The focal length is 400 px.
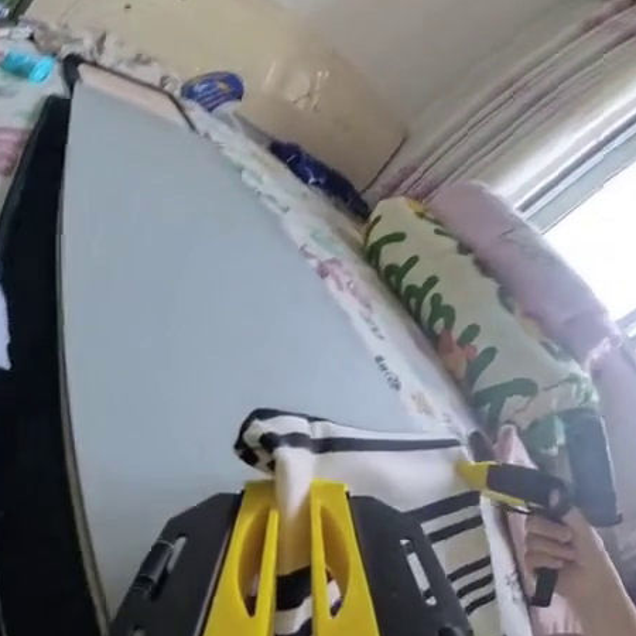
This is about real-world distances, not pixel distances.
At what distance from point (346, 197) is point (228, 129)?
1.002m

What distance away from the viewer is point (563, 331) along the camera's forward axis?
60.93 inches

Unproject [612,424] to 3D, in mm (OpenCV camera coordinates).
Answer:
(1629, 431, 1819)

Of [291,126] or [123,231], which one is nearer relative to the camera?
[123,231]

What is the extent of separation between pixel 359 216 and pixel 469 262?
1.379m

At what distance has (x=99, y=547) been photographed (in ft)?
0.684

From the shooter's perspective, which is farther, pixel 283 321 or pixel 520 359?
pixel 520 359

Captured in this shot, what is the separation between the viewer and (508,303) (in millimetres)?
1631

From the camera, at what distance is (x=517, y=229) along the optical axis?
185.0cm

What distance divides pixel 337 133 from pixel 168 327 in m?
3.085

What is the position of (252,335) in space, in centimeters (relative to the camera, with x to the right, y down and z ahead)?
(-9.6, 2.4, 59.0)

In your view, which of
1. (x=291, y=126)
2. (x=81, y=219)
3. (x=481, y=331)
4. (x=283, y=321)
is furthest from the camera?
(x=291, y=126)

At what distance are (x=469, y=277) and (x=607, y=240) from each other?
5.373 feet

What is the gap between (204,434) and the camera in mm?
364

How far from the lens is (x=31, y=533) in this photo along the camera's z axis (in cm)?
19.0

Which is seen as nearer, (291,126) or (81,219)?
(81,219)

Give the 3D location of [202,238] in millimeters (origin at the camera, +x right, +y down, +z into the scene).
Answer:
(-212, -160, 759)

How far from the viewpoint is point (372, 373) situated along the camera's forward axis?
847 mm

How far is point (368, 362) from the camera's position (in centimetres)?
88.3

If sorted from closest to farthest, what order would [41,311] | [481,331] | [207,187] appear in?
[41,311]
[207,187]
[481,331]

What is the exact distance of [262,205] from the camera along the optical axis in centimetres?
131.9

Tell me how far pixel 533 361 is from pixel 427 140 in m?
2.357

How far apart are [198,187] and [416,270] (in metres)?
1.121
